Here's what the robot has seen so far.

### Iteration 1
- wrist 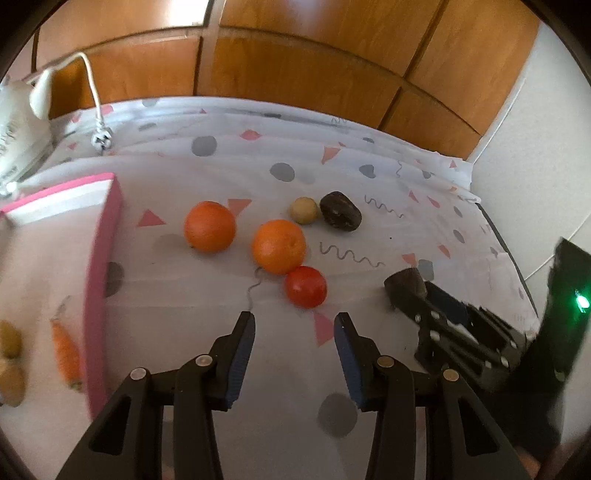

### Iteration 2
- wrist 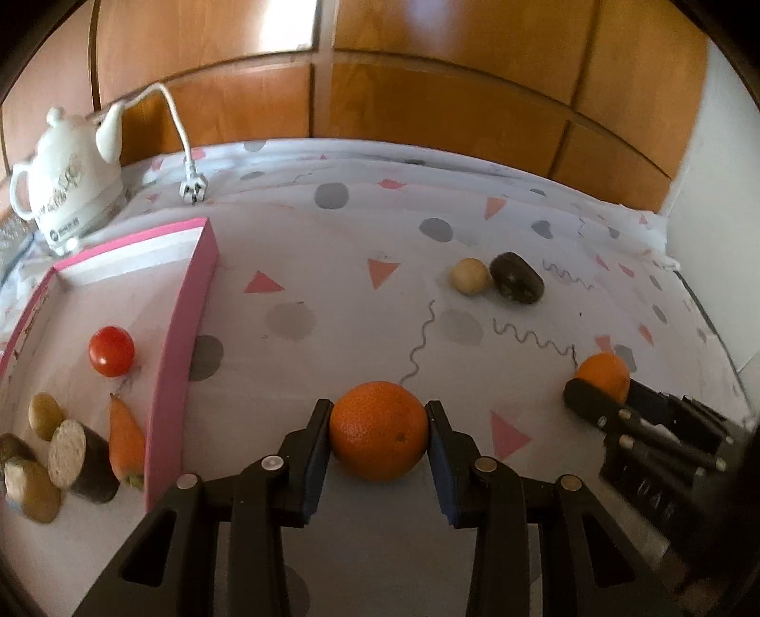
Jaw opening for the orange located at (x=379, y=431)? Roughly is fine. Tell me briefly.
roughly 4 cm
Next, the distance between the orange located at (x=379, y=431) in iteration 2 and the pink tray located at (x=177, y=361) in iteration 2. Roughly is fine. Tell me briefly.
It's about 9 cm.
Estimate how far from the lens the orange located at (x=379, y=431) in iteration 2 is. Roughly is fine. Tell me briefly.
I'd estimate 9 cm.
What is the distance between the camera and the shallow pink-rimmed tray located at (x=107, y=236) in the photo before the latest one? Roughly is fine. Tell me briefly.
13 cm or so.
